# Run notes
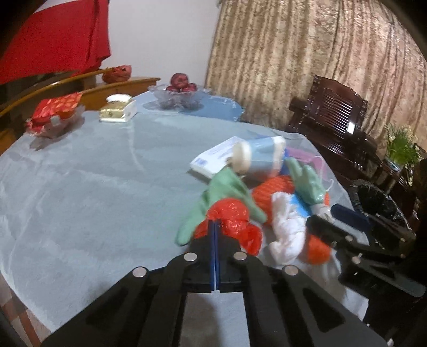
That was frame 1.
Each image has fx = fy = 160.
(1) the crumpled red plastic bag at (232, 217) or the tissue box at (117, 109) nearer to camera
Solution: the crumpled red plastic bag
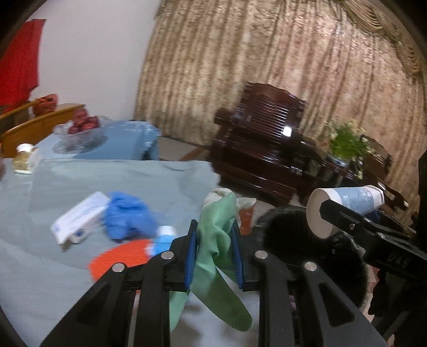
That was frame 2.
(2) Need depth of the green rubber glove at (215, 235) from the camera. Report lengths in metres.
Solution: roughly 0.097 m
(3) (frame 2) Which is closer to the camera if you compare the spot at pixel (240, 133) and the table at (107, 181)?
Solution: the table at (107, 181)
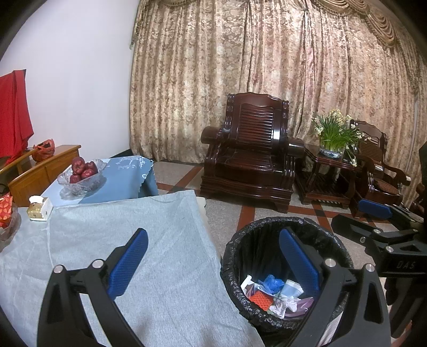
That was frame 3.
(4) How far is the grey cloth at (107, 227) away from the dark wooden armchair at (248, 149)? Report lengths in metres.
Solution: roughly 1.585 m
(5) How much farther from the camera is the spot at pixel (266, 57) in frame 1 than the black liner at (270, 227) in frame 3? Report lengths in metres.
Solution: 1.152 m
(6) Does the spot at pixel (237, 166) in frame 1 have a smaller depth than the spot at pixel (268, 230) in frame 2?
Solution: yes
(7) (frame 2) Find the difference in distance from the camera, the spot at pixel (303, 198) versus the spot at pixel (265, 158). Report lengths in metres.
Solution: roughly 0.205 m
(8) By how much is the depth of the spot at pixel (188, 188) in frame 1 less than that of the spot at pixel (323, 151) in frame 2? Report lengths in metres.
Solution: 1.246 m
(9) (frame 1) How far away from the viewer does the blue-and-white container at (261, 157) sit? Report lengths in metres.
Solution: roughly 0.236 m
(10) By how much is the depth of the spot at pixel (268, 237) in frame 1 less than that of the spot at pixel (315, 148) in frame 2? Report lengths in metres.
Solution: 0.804 m
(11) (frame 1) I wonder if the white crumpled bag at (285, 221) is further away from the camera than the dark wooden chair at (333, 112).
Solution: no
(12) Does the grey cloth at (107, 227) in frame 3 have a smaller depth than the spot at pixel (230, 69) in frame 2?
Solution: yes
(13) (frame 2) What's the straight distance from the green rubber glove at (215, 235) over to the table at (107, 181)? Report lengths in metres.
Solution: roughly 0.368 m
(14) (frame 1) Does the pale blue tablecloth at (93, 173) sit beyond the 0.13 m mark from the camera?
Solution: yes
